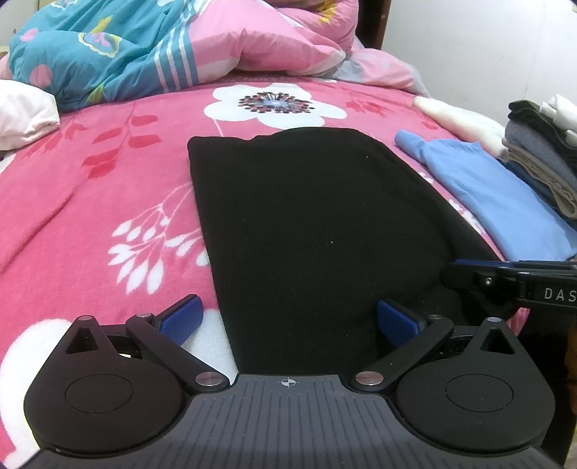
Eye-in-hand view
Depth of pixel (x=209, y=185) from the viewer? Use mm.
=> 210 mm, roughly.
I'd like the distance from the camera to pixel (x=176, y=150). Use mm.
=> Close to 281 mm.
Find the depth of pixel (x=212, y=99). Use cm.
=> It's about 42.9 cm away.
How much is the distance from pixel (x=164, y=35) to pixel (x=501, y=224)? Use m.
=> Close to 0.661 m.
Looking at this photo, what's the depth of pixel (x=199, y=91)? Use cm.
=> About 44.8 cm.
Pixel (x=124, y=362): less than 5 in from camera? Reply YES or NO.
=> YES
